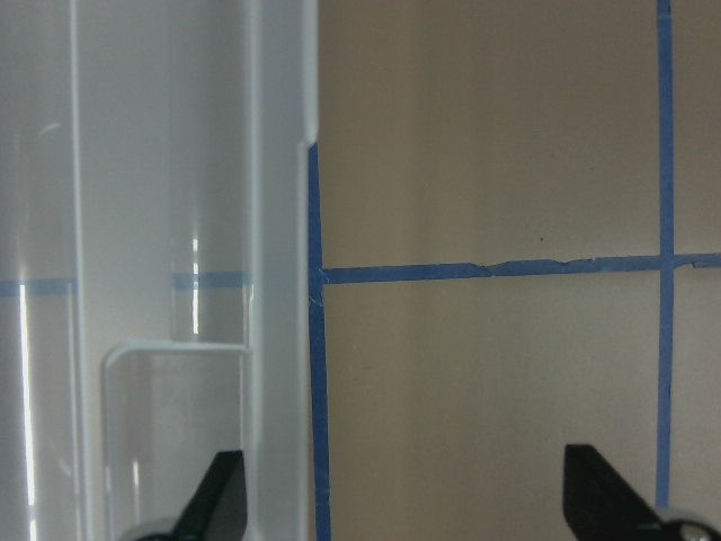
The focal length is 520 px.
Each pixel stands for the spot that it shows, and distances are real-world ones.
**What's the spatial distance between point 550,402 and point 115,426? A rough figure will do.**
Around 28 centimetres.

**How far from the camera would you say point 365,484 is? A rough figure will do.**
Around 35 centimetres.

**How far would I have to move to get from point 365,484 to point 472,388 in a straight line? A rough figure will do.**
Around 10 centimetres.

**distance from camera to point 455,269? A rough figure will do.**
Around 34 centimetres.

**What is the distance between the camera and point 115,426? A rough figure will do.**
Around 33 centimetres.

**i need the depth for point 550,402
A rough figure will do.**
Around 36 centimetres.

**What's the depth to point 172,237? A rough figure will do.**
Around 32 centimetres.

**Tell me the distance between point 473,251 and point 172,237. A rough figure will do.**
Around 19 centimetres.

